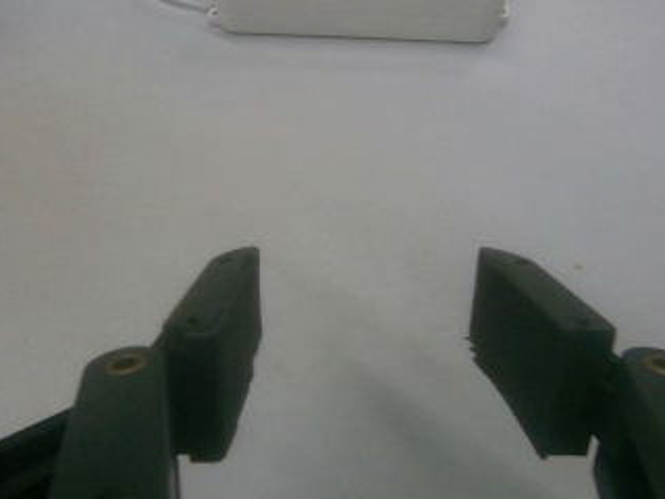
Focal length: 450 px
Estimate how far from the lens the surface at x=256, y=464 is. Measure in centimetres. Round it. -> 13
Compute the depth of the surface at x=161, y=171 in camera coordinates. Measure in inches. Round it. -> 8
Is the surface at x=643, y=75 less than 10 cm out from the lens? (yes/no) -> no
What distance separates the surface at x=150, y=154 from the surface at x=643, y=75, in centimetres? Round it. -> 26
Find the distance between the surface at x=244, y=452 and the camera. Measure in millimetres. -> 133
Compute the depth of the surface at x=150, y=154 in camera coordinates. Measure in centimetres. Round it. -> 21
